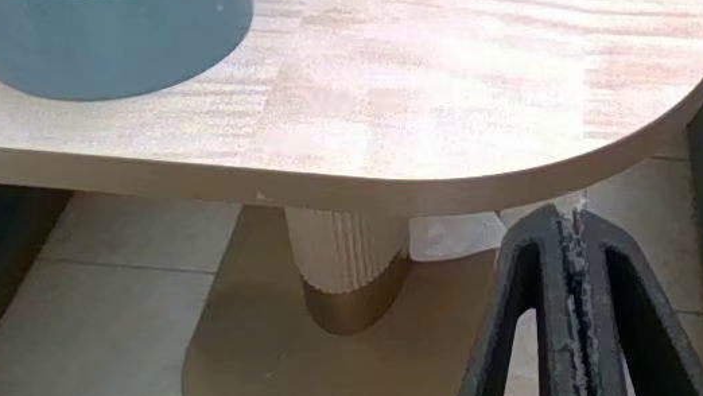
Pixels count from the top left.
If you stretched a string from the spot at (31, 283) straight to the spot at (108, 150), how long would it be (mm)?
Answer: 1025 mm
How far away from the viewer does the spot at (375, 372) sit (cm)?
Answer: 114.4 cm
